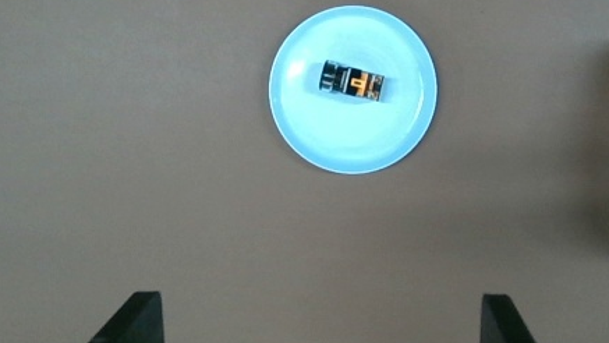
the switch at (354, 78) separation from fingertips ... 425 mm
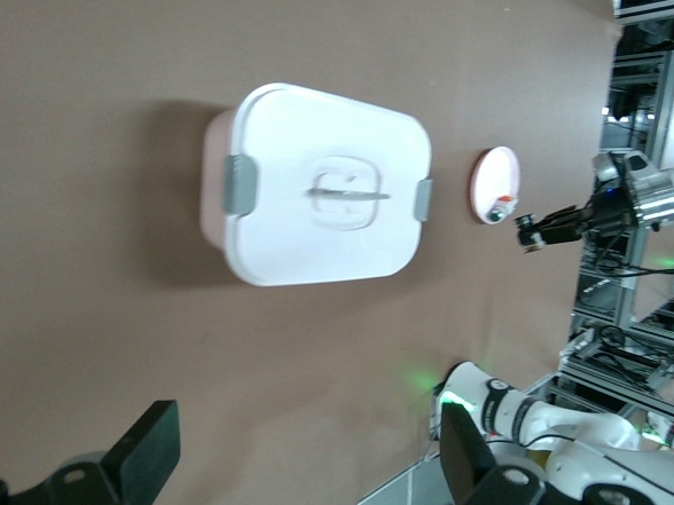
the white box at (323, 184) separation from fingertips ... 430 mm
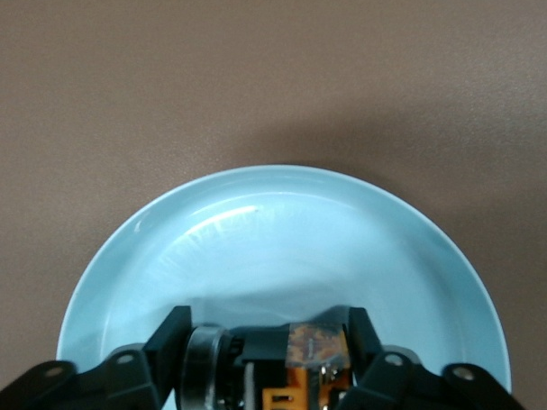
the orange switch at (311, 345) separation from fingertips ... 36 mm
